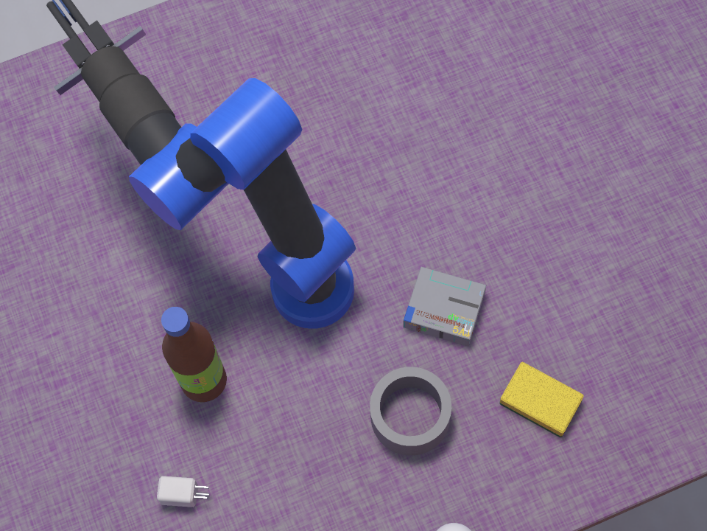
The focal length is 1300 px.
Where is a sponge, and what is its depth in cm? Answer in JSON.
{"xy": [541, 399], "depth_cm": 162.0}
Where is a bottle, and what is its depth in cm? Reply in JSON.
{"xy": [192, 356], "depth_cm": 151.5}
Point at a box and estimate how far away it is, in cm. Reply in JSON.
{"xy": [444, 306], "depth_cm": 166.5}
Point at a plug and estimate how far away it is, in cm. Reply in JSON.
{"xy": [179, 491], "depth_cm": 158.3}
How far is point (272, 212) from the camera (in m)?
1.47
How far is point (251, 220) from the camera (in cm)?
175.1
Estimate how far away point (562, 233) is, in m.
1.73
